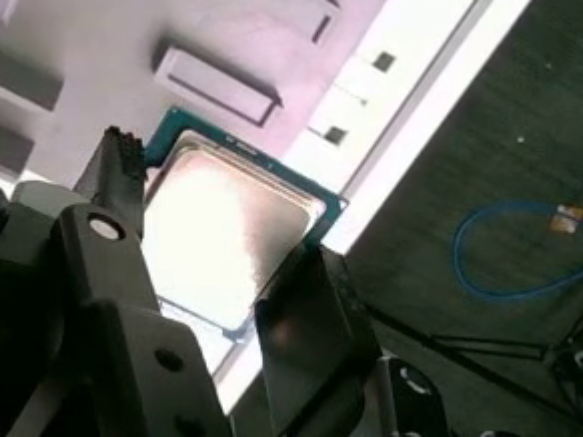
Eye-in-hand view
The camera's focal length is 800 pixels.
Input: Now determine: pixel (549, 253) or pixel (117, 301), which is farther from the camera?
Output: Pixel (549, 253)
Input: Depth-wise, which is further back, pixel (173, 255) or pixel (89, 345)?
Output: Pixel (173, 255)
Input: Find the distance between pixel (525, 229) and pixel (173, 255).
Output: About 133.3 centimetres
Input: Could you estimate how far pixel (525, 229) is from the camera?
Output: About 142.7 centimetres
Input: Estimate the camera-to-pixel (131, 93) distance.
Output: About 36.2 centimetres
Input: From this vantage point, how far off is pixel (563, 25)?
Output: About 127.2 centimetres
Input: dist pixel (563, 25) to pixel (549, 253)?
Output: About 39.2 centimetres
